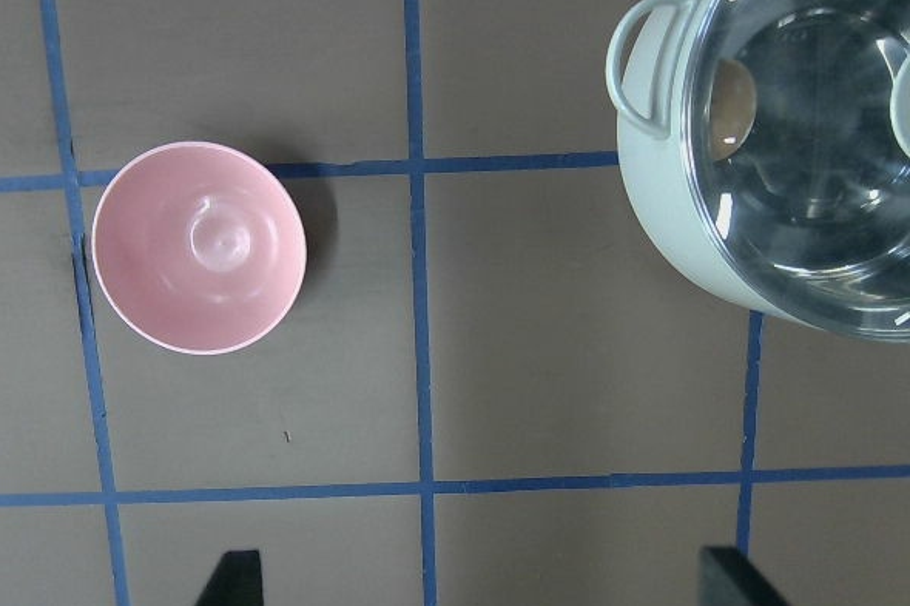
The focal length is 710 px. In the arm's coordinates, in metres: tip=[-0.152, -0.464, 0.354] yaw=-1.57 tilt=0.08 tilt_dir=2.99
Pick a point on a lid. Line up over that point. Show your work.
Lid: at (795, 113)
Going straight down, the gripper lands at: (444, 300)
Gap right in the picture ≈ 0.223 m
Gap up in the picture ≈ 0.126 m
Picture right, in the arm's axes = (cos(yaw), sin(yaw)) = (cos(-1.57), sin(-1.57)) = (0.001, -1.000)
Picture up, in the arm's axes = (-sin(yaw), cos(yaw)) = (1.000, 0.001)
Move = gap right × picture right + gap up × picture up = 0.223 × (0.001, -1.000) + 0.126 × (1.000, 0.001) = (0.126, -0.223) m
New position = tip + move = (-0.152, -0.464) + (0.126, -0.223) = (-0.026, -0.687) m
Length of the move = √(0.126² + (-0.223)²) = 0.256 m
Lined up to begin with (within 0.02 m)? 0.256 ≥ 0.02, so no
